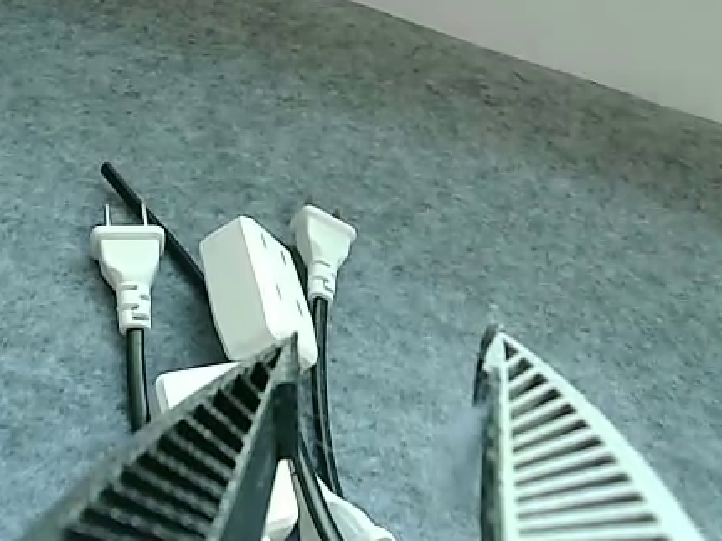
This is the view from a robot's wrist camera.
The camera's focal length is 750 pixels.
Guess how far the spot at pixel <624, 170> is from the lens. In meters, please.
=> 0.384
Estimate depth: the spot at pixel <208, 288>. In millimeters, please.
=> 232
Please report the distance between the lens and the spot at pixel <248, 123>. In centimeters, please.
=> 32.1
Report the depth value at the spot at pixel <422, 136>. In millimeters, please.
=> 353
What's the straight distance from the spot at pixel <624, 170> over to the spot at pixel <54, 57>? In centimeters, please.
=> 27.2
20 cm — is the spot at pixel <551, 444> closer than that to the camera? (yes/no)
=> Yes.
